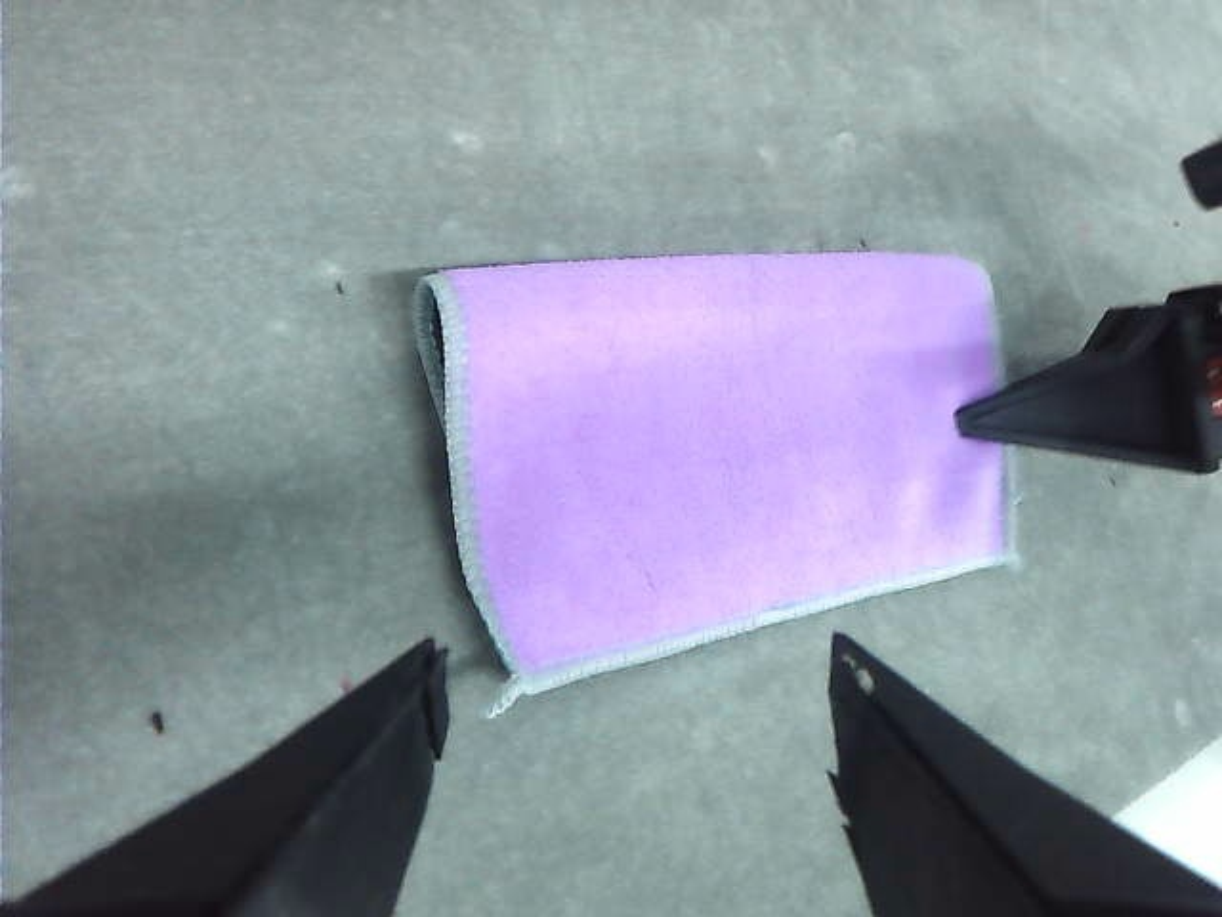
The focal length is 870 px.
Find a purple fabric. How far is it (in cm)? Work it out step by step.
Position in the image: (715, 440)
Endpoints: (715, 256), (748, 622)
Span in the image = √((748 − 715)² + (622 − 256)²) = 367 px
True span ≈ 12.6 cm
Depth = focal length × true span / span in the image = 870 × 12.6 / 367 = 29.9 cm
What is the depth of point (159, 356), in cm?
22.9
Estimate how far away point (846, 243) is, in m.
0.364
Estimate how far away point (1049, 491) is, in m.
0.393
